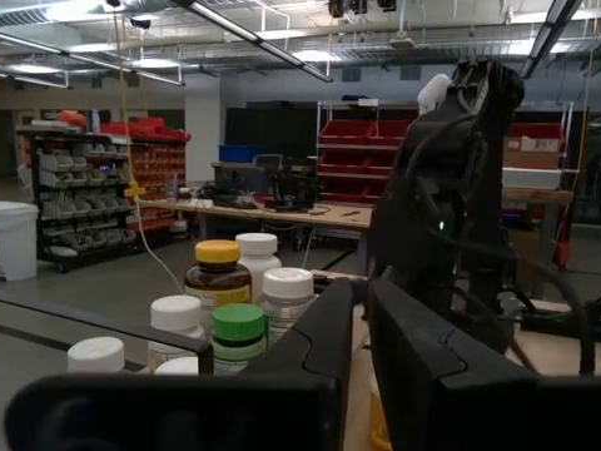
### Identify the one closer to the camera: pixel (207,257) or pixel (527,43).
pixel (207,257)

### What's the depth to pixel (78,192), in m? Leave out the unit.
4.02

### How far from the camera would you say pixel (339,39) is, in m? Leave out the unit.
4.71

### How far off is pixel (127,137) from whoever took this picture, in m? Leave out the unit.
4.15

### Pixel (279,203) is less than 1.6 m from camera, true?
No

